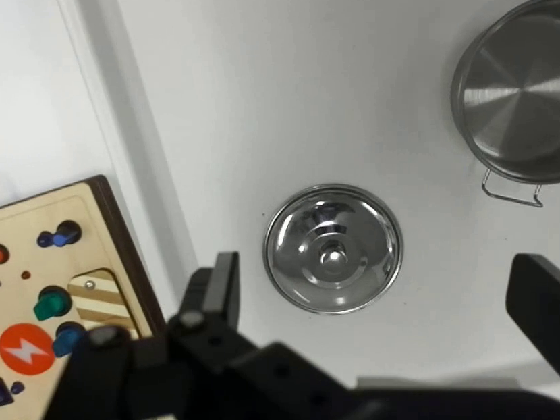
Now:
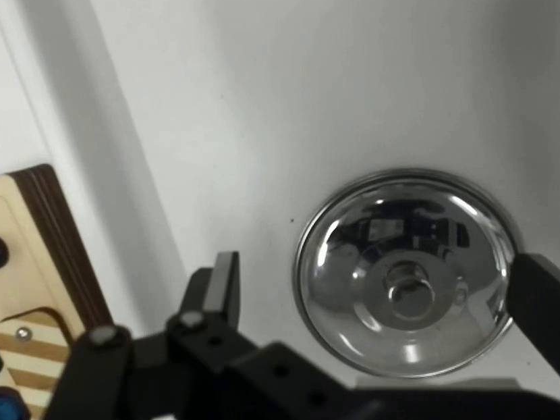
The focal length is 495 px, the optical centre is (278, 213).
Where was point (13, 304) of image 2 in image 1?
[82, 266]
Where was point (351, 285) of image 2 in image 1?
[299, 255]
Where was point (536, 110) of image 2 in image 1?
[407, 152]
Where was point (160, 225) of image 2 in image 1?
[178, 216]
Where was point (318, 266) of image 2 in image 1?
[279, 243]
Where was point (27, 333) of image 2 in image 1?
[92, 284]
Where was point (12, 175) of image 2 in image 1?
[87, 183]
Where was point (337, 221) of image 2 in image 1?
[291, 215]
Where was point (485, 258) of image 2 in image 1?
[379, 240]
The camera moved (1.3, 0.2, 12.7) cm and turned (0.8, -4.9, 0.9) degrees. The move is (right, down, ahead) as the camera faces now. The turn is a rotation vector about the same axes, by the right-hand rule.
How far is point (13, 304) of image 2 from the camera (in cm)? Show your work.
In image 1: (82, 266)
Lens distortion: small
With the camera's turn undone = (82, 266) rotated by (-0.8, 4.9, -0.9) degrees = (130, 274)
Parallax in x = 130 − 13 = 117 px
Pixels from centre = 130 − 278 = -148 px
Depth = (focal length × move right − pixels from centre × move ahead) / parallax = (495 × 1.3 − (-148) × 12.7) / 117 = (643.5 − (-1879.6)) / 117 = 2523.1 / 117 = 21.6 cm
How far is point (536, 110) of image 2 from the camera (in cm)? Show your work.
In image 1: (407, 152)
Lens distortion: small
With the camera's turn undone = (407, 152) rotated by (-0.8, 4.9, -0.9) degrees = (452, 155)
Parallax in x = 452 − 536 = -84 px
Pixels from centre = 452 − 278 = 174 px
Depth = (focal length × move right − pixels from centre × move ahead) / parallax = (495 × 1.3 − 174 × 12.7) / (-84) = (643.5 − 2209.8) / (-84) = -1566.3 / (-84) = 18.6 cm
